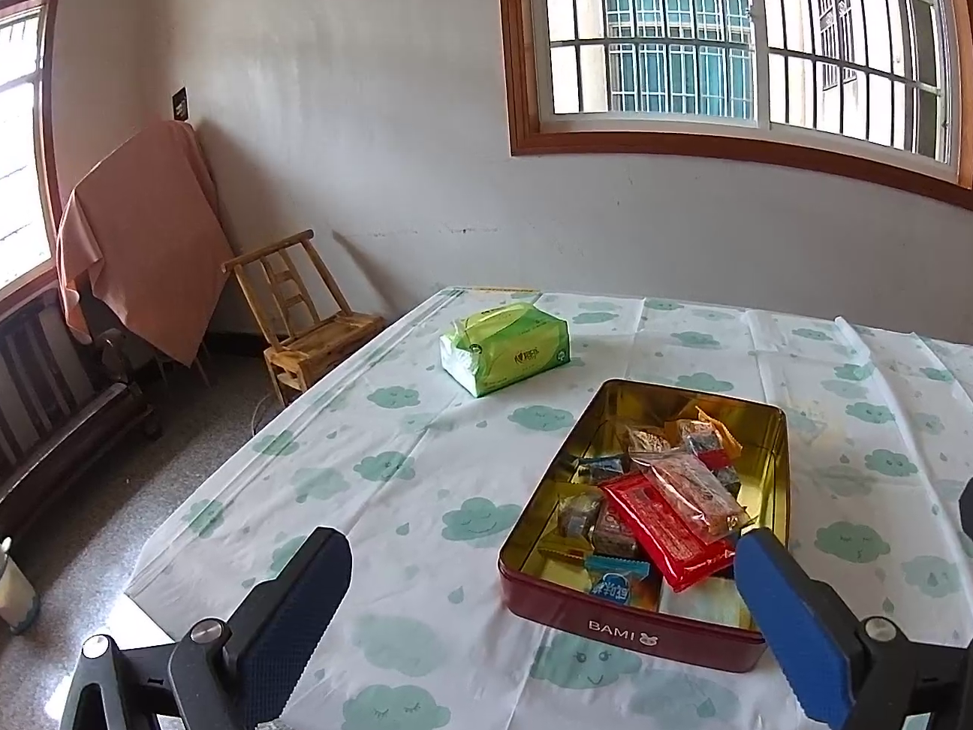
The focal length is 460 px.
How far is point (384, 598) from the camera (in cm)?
29.8
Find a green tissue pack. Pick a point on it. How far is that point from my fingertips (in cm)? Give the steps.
Where the fingertips would meet: pixel (542, 519), depth ≈ 13.1 cm
Green tissue pack: pixel (496, 348), depth ≈ 51.8 cm
Forward = object depth − fingertip depth = 51.8 − 13.1 = 38.7 cm
Right of the fingertips ≈ -5.2 cm
Down from the fingertips ≈ -9.2 cm
Distance = √(forward² + right² + down²) = √(38.7² + (-5.2)² + (-9.2)²) = 40.1 cm
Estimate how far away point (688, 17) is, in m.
1.054
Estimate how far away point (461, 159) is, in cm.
134.9
